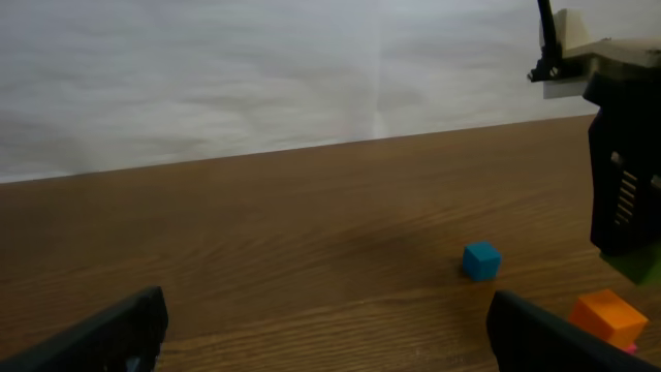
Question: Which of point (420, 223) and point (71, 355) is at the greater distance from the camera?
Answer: Point (420, 223).

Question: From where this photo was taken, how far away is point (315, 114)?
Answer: 63 centimetres.

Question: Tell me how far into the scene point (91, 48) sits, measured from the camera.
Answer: 49 centimetres.

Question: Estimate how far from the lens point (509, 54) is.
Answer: 65 centimetres.

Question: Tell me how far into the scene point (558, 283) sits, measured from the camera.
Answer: 33 centimetres.

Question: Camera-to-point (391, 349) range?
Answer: 28 centimetres.

